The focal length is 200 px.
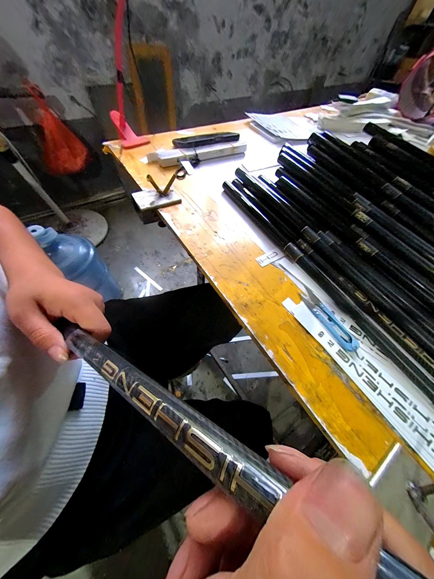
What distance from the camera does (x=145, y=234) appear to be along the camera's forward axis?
50.08 inches

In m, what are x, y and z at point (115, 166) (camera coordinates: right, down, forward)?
(-0.672, -0.816, 1.298)

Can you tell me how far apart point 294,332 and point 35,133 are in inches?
60.71

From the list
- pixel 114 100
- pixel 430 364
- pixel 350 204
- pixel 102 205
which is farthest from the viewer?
pixel 102 205

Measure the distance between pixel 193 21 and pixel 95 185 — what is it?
1.041 meters

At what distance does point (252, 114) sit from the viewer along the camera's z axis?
0.609 metres

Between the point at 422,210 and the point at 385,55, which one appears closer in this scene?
the point at 422,210

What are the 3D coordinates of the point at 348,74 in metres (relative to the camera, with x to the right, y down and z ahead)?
(1.152, -1.885, 1.717)

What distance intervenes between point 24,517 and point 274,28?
2.314 metres

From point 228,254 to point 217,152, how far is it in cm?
32.1

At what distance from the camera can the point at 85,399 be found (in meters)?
0.266

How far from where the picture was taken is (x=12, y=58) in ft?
2.712

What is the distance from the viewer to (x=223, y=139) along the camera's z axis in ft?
1.647

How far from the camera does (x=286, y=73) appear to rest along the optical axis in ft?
4.881

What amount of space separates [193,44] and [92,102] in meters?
0.662

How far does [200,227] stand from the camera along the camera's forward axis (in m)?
0.355

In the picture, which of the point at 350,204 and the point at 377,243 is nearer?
the point at 377,243

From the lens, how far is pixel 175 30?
3.488ft

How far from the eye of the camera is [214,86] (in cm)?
129.3

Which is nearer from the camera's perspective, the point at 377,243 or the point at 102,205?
the point at 377,243

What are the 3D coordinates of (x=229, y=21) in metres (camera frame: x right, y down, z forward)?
(0.072, -1.566, 1.146)

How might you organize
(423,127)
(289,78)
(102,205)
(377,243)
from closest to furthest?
(377,243) → (423,127) → (102,205) → (289,78)

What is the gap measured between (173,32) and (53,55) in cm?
63.2
